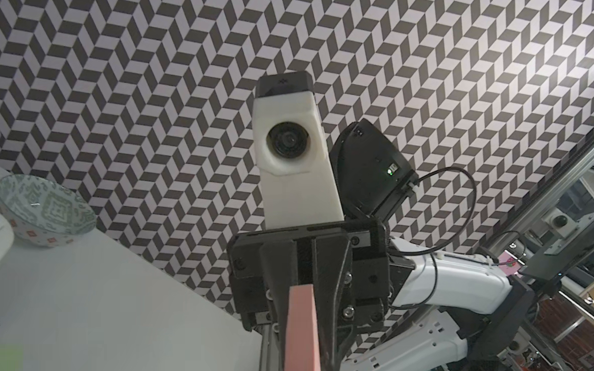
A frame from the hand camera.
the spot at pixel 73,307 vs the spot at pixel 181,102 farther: spot at pixel 181,102
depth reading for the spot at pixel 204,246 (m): 0.72
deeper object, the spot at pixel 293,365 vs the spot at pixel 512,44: spot at pixel 512,44
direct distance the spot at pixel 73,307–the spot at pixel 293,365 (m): 0.48
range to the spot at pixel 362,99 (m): 0.66
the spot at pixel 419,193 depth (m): 0.71
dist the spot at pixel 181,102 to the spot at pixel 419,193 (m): 0.49
